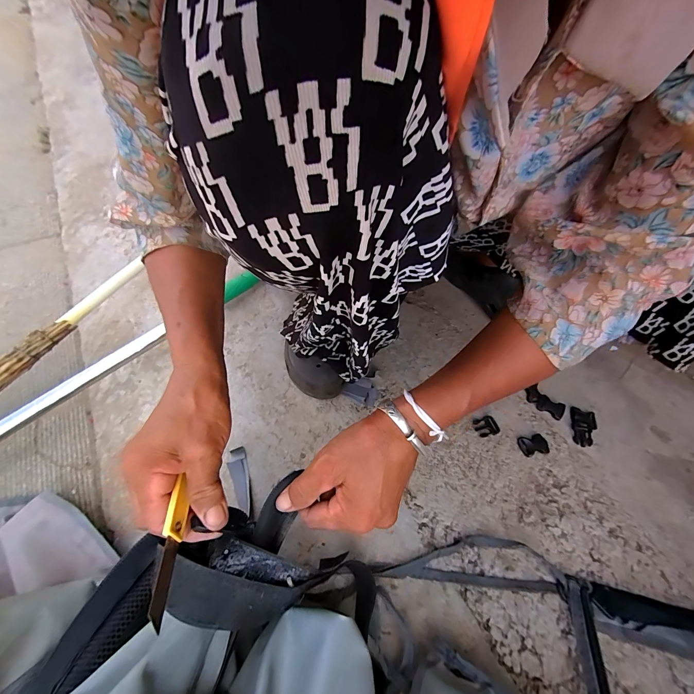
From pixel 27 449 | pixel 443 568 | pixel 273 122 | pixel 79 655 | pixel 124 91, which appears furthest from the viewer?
pixel 27 449

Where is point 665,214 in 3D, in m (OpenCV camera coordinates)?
(0.210, -0.087, 0.206)

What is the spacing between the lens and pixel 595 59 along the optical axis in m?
0.141

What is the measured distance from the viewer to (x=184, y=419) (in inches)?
8.75

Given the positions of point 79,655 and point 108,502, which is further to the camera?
point 108,502

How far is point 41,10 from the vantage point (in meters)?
1.504

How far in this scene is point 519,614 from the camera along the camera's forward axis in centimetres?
32.6

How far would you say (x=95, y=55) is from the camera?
0.135m

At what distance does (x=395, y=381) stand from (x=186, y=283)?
0.306m

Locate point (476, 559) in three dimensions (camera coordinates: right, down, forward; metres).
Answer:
(0.147, 0.241, 0.355)

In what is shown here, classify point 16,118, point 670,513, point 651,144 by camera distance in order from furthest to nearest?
point 16,118 > point 670,513 > point 651,144

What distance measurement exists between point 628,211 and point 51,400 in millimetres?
681

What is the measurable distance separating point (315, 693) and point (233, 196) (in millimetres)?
292

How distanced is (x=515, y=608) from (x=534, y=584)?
3.6 cm

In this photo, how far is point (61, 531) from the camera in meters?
0.375

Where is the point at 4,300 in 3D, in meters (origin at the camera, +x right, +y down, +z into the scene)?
(-0.678, -0.091, 0.620)

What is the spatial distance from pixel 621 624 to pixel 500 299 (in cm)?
41.0

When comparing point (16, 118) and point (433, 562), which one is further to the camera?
point (16, 118)

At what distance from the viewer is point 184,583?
0.208m

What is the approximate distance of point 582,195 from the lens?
0.244 meters

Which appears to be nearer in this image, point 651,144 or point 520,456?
point 651,144

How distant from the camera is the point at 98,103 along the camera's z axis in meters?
1.004

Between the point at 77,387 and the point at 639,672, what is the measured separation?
0.749 metres
